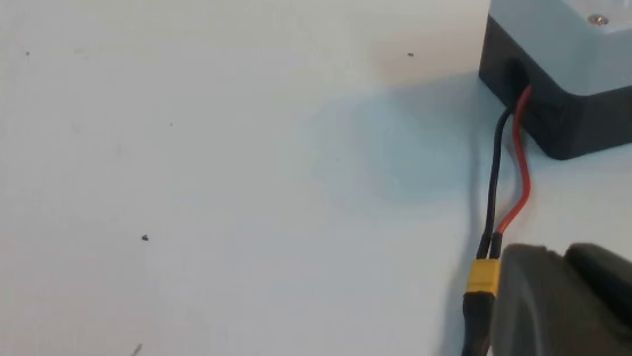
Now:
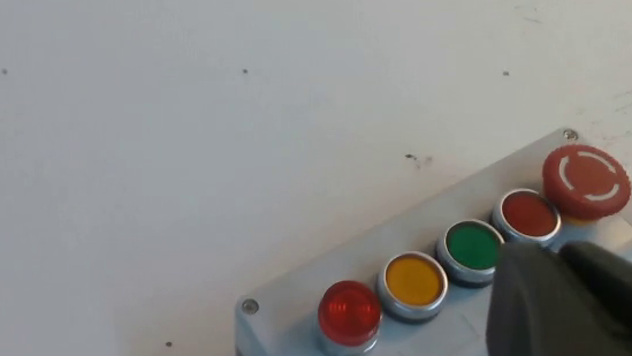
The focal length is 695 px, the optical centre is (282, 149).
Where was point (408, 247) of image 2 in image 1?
out of view
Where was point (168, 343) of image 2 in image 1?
[410, 54]
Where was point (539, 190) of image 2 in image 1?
out of view
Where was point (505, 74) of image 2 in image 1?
out of view
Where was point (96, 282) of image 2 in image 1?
[344, 14]
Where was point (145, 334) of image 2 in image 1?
[388, 48]
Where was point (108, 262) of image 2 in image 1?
[356, 3]
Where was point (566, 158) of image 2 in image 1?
out of view
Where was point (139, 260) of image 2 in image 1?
[385, 5]
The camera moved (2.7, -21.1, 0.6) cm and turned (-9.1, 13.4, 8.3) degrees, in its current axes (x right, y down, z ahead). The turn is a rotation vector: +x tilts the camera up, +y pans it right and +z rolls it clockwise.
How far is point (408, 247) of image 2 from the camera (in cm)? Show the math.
In image 1: out of view, so can't triangulate
Depth: about 31.6 cm
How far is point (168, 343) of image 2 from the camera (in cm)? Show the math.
In image 1: (410, 54)
Lens distortion: small
With the camera's turn undone = (410, 54) rotated by (9.1, -13.4, -8.3) degrees = (224, -66)
Shift in y = -66 - 343 = -409 px
Pixels from centre = -66 - 149 = -215 px
Depth = (focal length * move down - pixels from centre * move ahead) / shift = (695 * (-21.1) - (-215) * 0.6) / (-409) = (-14664.5 - (-129)) / (-409) = -14535.5 / (-409) = 35.5 cm
